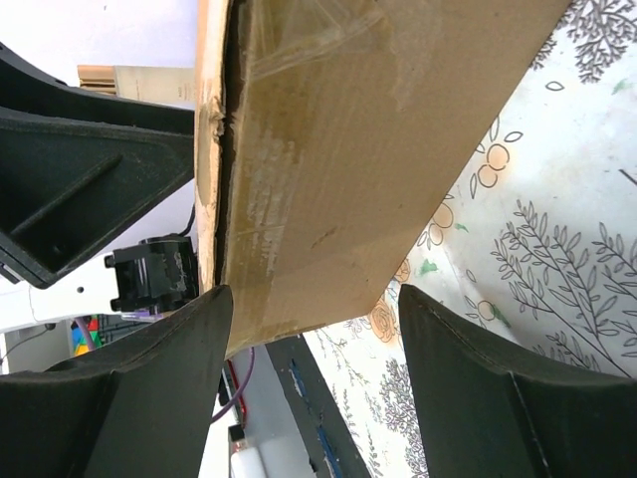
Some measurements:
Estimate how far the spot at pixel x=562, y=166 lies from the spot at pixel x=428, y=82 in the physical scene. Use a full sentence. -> As the crow flies, the spot at pixel x=428, y=82 to the spot at pixel x=562, y=166 is 1.9 inches.
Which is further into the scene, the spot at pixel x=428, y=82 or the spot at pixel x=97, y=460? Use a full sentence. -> Ranking the spot at pixel x=428, y=82 and the spot at pixel x=97, y=460 by depth, the farther comes out as the spot at pixel x=428, y=82.
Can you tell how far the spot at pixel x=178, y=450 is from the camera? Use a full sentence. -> Measured from the camera, the spot at pixel x=178, y=450 is 3.7 inches away.
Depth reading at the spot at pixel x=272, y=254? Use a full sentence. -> The camera is separated from the spot at pixel x=272, y=254 by 5.8 inches.
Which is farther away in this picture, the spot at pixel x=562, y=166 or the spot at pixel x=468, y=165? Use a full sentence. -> Of the pair the spot at pixel x=562, y=166 and the spot at pixel x=468, y=165, the one farther out is the spot at pixel x=468, y=165.
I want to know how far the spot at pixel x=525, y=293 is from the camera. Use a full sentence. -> The range from the camera to the spot at pixel x=525, y=293 is 5.3 inches.
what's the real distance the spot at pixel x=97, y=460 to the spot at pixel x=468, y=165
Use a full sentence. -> Going straight from the spot at pixel x=97, y=460 to the spot at pixel x=468, y=165 covers 5.7 inches.
